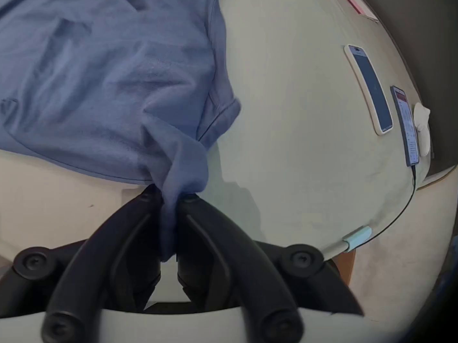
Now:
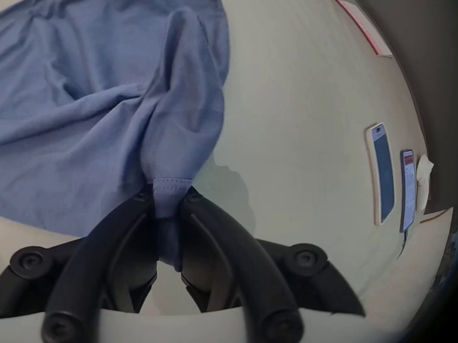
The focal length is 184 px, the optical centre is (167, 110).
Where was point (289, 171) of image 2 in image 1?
[270, 43]
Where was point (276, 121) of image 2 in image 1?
[255, 15]
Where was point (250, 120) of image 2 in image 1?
[234, 11]
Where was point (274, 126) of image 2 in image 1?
[253, 17]
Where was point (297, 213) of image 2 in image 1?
[284, 74]
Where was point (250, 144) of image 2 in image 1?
[235, 22]
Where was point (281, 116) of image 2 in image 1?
[259, 14]
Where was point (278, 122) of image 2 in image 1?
[256, 16]
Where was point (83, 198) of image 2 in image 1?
[104, 53]
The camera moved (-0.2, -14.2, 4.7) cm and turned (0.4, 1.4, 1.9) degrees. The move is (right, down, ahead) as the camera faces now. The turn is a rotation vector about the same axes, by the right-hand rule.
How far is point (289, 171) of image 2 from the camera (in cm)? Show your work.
Same point in image 1: (270, 43)
Lens distortion: too large to triangulate
Depth by eye: about 14.6 cm
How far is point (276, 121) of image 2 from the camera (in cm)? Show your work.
Same point in image 1: (255, 15)
Lens distortion: too large to triangulate
Depth by eye: about 16.6 cm
